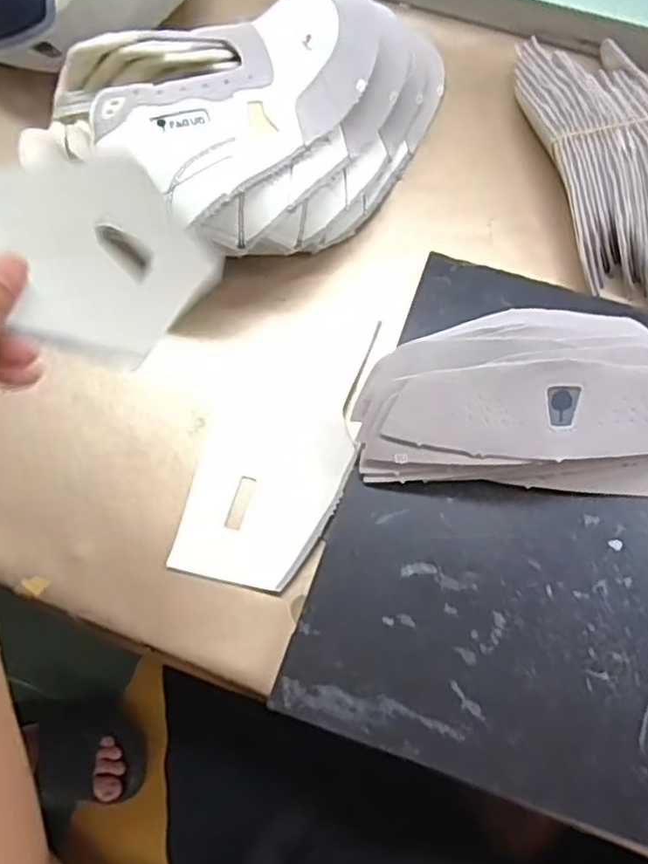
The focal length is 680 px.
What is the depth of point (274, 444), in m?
0.443
